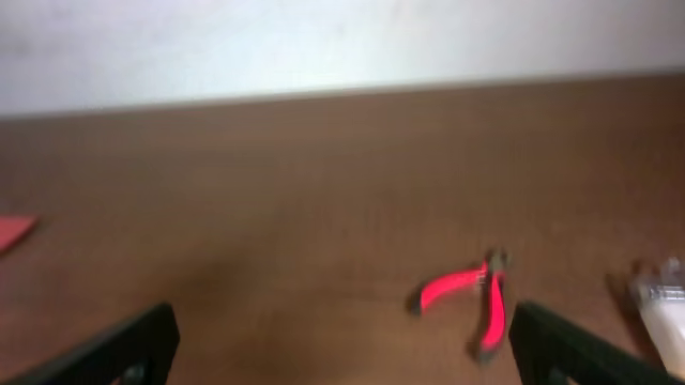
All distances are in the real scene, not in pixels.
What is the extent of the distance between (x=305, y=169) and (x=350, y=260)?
16.4cm

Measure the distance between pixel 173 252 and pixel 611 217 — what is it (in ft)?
1.512

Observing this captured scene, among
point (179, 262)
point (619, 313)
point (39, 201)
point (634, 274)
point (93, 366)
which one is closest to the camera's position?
point (93, 366)

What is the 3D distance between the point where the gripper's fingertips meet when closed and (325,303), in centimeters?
23.0

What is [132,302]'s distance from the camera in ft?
1.121

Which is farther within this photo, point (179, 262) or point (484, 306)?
point (179, 262)

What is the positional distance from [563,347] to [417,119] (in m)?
0.481

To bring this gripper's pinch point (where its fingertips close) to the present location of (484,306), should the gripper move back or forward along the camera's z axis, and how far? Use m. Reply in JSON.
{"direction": "forward", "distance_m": 0.199}

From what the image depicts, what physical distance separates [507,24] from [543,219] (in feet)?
1.124

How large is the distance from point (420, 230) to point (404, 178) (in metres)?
0.086

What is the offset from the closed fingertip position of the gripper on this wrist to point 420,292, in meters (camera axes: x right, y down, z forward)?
(0.073, 0.056, 0.217)

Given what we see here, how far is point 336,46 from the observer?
584 mm

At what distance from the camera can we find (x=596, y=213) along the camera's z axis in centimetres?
35.3

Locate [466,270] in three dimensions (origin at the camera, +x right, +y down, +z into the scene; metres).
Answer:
(0.118, 0.073, 0.323)

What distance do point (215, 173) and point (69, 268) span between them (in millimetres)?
198

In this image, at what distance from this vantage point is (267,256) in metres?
0.363

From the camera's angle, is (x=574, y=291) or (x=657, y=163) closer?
(x=574, y=291)

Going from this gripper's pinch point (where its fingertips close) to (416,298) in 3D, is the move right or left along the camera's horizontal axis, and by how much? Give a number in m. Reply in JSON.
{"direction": "right", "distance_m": 0.068}

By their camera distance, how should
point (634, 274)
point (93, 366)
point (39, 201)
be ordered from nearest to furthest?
point (93, 366) < point (634, 274) < point (39, 201)

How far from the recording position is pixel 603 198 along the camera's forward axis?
366mm

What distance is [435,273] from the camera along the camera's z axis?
32.4 cm

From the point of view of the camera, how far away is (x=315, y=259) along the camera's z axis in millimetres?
353

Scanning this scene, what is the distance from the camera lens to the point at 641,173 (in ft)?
1.266

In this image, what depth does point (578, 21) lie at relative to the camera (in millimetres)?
518

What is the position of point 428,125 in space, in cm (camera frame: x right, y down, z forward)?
(13.0, -9.6, 50.7)

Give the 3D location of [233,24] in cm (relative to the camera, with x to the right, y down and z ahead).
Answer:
(-17.5, -27.8, 57.3)
